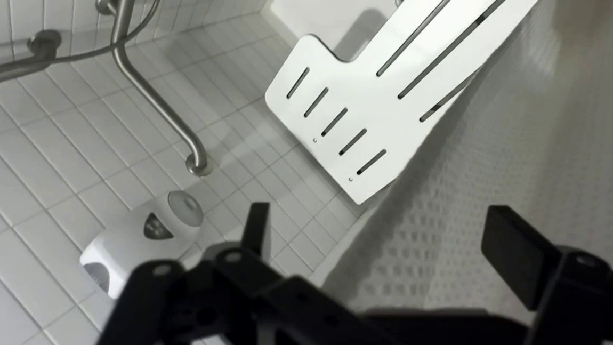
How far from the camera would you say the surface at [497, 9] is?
~89.5 centimetres
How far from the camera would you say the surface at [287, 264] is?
~114.9 centimetres
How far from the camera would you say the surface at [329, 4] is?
~162.6 centimetres
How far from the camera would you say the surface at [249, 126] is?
~136.8 centimetres
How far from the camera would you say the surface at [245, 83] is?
~146.9 centimetres
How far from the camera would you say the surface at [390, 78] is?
~111.1 centimetres
